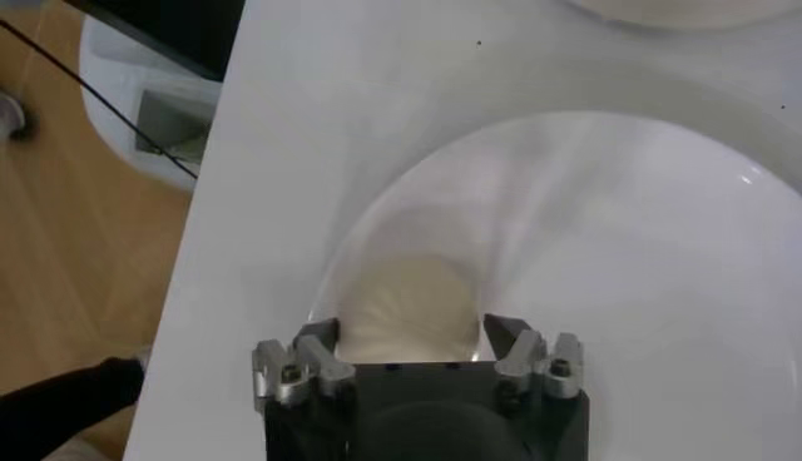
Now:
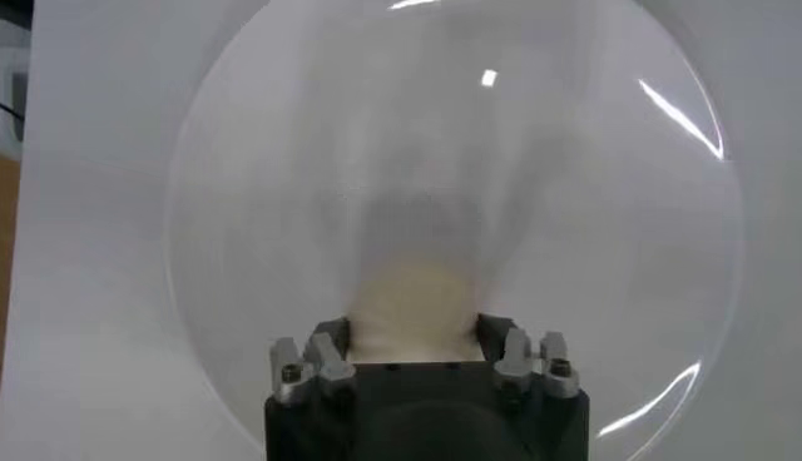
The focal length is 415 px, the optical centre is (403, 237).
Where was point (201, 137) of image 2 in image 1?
[347, 266]
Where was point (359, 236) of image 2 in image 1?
hidden
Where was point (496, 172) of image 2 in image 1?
[622, 339]
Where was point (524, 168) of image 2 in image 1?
[651, 340]
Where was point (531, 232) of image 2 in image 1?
[649, 406]
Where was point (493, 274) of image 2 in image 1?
[601, 442]
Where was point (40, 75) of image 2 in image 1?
[209, 173]
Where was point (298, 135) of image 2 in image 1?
hidden
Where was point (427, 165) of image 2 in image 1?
[553, 320]
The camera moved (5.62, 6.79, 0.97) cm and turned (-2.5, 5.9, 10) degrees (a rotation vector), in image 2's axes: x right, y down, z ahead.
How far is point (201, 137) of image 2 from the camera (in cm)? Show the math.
Match in image 1: (347, 266)
Lens distortion: small
Without the rotation = (347, 266) rotated by (2.5, -5.9, -10) degrees = (308, 261)
Disparity in y = 261 - 137 = 124 px
Pixels from centre = 261 - 237 = 24 px
Depth = (focal length · move down - pixels from centre · move ahead) / disparity = (415 · 6.79 - 24 · 0.97) / 124 = (2817.85 - 23.28) / 124 = 2794.57 / 124 = 22.5 cm
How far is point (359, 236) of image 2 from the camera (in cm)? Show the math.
Match in image 1: hidden, so can't triangulate
Estimated depth ≈ 24.7 cm
